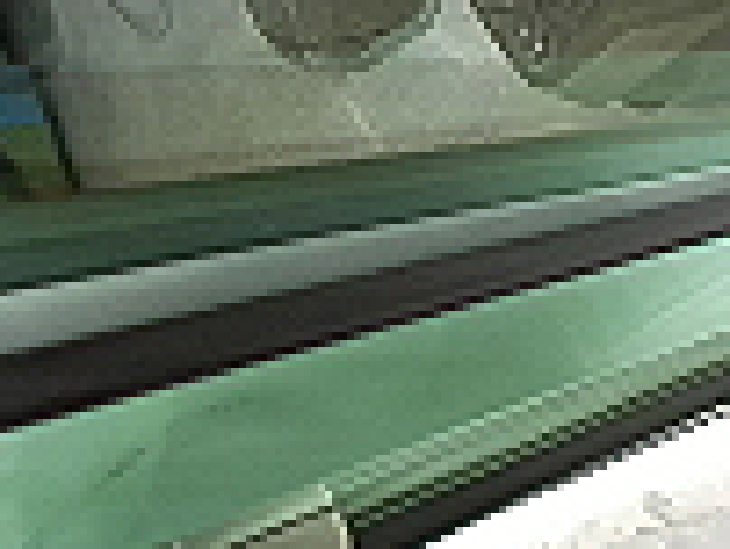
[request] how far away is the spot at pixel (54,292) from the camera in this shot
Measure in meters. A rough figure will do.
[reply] about 0.14 m
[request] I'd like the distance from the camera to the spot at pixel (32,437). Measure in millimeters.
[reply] about 143 mm
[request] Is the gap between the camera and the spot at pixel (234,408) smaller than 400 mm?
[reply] yes
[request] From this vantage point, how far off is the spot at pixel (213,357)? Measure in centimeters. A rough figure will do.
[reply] about 16 cm
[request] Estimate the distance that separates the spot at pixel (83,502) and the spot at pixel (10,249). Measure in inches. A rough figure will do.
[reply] about 3 in
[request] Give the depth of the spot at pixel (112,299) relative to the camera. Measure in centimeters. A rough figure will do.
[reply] about 15 cm
